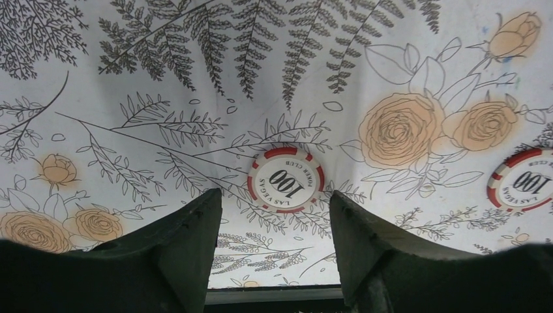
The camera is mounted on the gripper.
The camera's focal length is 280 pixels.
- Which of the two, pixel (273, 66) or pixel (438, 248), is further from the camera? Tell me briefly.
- Of pixel (273, 66) and pixel (438, 248), the one farther from the camera is pixel (273, 66).
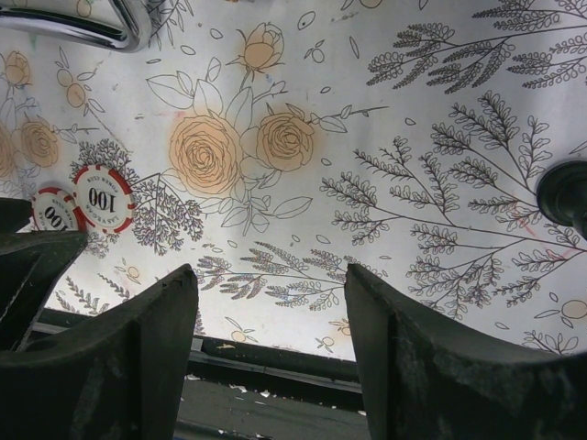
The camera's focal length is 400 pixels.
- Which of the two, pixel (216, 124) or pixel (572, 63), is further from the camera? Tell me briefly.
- Of pixel (216, 124) and pixel (572, 63), the one farther from the camera is pixel (216, 124).
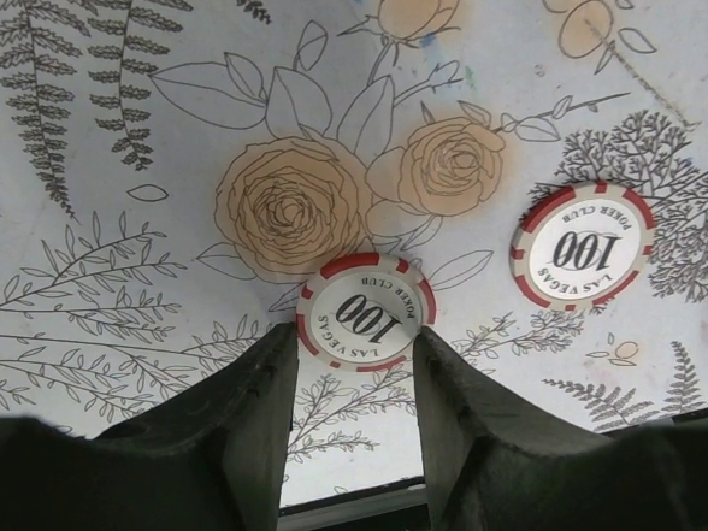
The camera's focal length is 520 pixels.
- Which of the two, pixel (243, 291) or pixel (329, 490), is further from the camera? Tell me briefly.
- Of pixel (243, 291) and pixel (329, 490), the one farther from the camera is pixel (329, 490).
